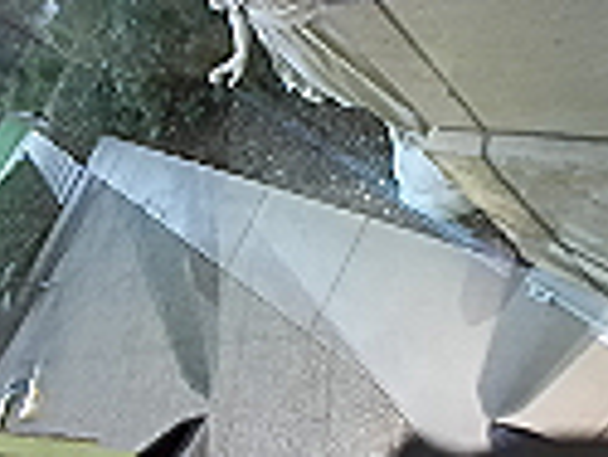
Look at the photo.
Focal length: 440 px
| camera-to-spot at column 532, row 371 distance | 3.5 feet |
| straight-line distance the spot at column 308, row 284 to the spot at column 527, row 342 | 2.7 feet |
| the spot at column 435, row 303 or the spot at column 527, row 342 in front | the spot at column 527, row 342 |
